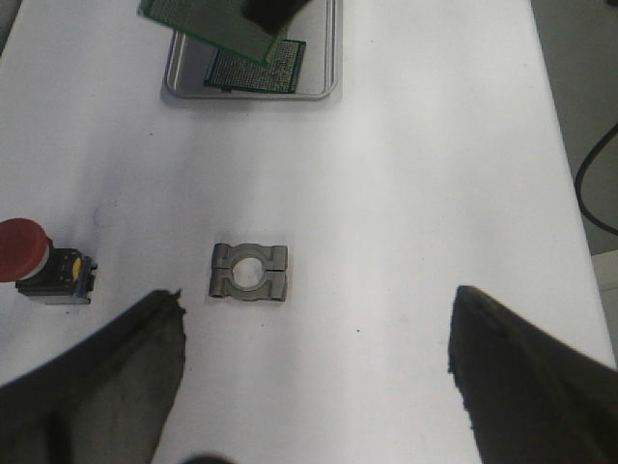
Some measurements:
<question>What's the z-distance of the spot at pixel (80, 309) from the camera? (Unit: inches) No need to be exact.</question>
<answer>13 in.</answer>
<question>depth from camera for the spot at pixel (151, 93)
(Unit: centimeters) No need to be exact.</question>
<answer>41 cm.</answer>
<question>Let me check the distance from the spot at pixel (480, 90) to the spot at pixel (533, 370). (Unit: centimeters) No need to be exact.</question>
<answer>37 cm.</answer>
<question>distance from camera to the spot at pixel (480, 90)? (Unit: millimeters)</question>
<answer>403 mm.</answer>
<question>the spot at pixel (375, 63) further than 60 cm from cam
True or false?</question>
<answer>False.</answer>
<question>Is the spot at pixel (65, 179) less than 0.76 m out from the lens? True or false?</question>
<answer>True.</answer>
